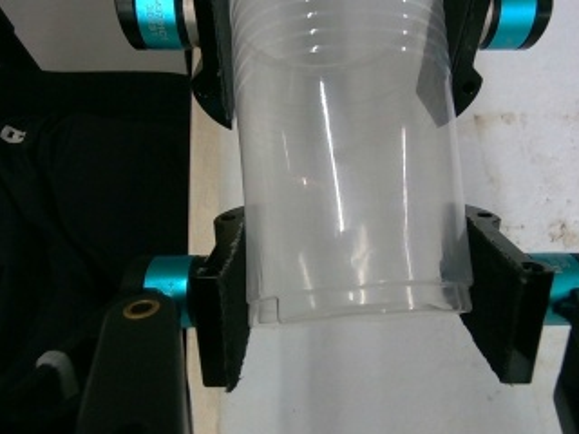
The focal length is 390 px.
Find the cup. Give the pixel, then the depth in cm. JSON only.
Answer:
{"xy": [344, 172], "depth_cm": 7.9}

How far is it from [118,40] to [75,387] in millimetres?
1185

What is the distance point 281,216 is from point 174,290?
0.082 ft

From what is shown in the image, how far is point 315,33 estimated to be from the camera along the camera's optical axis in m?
0.082

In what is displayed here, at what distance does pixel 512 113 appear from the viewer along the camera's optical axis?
0.213 m

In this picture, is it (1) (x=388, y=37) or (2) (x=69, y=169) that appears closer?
(1) (x=388, y=37)

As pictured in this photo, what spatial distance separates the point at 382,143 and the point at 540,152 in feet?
0.569

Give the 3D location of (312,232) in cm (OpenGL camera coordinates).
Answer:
(0.5, -0.3, -7.8)

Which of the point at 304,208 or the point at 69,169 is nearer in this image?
the point at 304,208

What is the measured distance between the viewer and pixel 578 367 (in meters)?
0.064

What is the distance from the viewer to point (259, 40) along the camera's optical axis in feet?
0.280

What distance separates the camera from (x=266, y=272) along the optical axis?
0.082 meters

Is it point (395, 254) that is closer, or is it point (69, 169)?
point (395, 254)

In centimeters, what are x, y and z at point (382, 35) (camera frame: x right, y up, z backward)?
(2.0, 3.8, -8.2)

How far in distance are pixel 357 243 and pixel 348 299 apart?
11mm

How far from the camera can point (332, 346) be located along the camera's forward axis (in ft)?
0.591

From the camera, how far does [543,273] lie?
0.067m

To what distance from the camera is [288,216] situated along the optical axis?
0.080m
